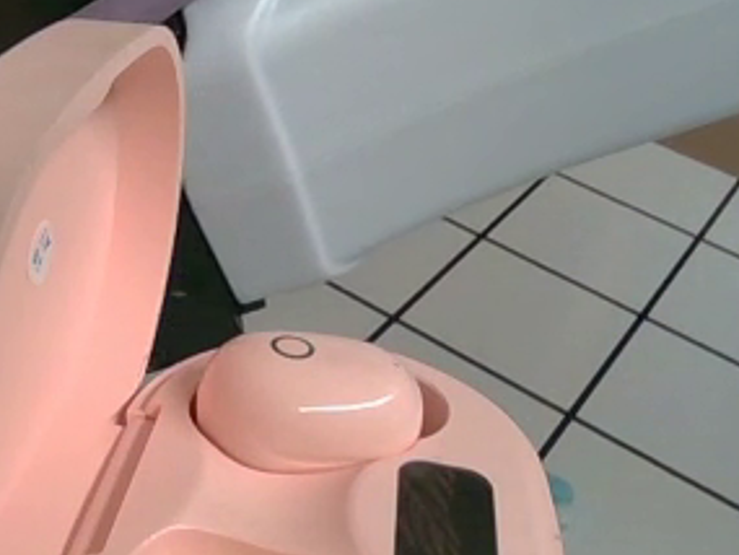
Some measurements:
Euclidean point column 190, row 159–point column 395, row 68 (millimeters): 33
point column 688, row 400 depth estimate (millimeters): 525
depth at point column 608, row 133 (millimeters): 172
